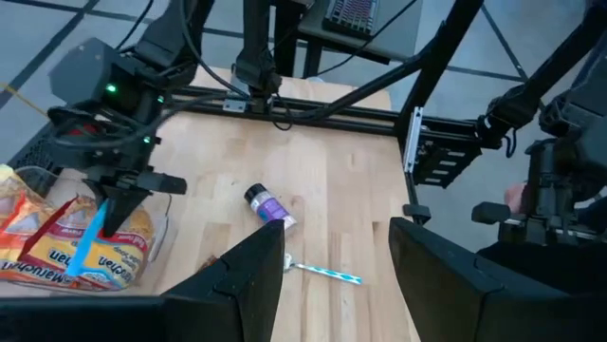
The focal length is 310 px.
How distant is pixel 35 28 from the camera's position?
2074 millimetres

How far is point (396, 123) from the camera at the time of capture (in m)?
0.769

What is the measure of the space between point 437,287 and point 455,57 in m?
3.111

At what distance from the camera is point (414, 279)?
0.284ft

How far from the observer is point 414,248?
85 mm

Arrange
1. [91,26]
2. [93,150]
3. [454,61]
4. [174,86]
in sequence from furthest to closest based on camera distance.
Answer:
[454,61] → [91,26] → [174,86] → [93,150]

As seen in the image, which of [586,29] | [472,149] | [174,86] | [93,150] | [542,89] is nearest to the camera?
[93,150]

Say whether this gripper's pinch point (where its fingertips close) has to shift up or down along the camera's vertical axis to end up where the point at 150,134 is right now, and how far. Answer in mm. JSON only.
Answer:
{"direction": "up", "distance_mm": 72}

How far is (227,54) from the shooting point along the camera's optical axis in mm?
2236

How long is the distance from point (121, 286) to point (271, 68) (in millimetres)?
481

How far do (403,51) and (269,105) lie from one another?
0.442 metres

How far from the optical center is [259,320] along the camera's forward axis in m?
0.074

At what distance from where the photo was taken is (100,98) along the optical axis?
329mm

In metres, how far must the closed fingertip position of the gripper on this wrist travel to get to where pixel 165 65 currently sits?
0.380

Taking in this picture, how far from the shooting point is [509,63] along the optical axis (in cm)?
278.2

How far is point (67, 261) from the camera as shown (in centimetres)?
42.7

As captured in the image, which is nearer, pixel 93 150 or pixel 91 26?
pixel 93 150

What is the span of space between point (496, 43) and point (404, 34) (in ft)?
8.823

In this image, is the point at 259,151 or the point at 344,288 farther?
the point at 259,151

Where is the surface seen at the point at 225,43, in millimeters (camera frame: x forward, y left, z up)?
(2320, 612, 992)

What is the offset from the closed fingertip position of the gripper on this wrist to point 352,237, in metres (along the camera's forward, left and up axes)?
(0.499, -0.082, -0.107)

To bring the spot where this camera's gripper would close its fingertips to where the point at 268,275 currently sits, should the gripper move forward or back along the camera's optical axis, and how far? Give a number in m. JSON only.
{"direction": "back", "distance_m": 0.027}

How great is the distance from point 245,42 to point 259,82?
0.307 feet

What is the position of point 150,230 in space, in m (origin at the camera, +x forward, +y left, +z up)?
(0.464, 0.236, -0.085)

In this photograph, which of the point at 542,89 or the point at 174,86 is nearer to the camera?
the point at 174,86

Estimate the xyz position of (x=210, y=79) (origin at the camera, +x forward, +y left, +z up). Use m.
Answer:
(0.808, 0.253, 0.250)

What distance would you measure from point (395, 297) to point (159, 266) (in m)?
0.418
